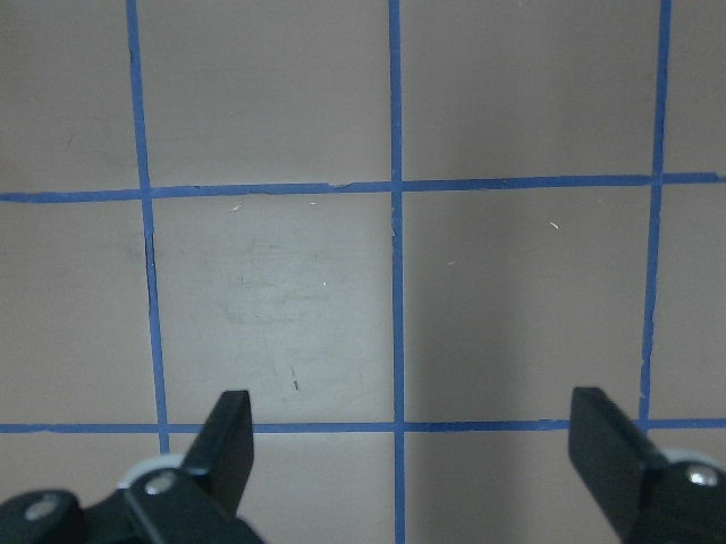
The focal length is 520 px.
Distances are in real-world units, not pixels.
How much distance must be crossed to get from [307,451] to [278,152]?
0.290 metres

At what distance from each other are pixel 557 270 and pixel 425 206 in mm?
138

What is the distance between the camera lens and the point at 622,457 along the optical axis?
11.2 centimetres

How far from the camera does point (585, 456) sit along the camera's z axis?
0.130 m

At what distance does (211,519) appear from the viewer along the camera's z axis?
0.286 feet

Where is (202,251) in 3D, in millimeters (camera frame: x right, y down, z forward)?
(-158, -19, 502)

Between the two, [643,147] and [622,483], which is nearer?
[622,483]

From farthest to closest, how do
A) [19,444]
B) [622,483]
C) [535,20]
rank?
[19,444], [535,20], [622,483]

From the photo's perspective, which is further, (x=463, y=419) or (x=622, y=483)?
(x=463, y=419)

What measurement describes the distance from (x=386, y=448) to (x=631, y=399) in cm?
24.0

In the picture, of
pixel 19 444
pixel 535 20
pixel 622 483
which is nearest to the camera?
pixel 622 483

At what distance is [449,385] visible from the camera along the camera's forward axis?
0.505 metres

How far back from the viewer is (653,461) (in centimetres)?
10.4

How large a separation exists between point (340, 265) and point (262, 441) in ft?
0.622

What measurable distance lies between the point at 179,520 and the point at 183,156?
17.93 inches

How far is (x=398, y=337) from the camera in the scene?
0.503m

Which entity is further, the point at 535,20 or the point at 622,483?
the point at 535,20

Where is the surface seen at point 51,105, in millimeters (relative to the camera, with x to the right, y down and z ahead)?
(-297, -155, 491)

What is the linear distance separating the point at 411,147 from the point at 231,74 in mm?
179

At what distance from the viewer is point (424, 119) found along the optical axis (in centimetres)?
48.3

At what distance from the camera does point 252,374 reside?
1.674 feet

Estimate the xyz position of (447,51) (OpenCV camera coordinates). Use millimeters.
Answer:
(72, -199, 476)

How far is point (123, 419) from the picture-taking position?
0.518 metres
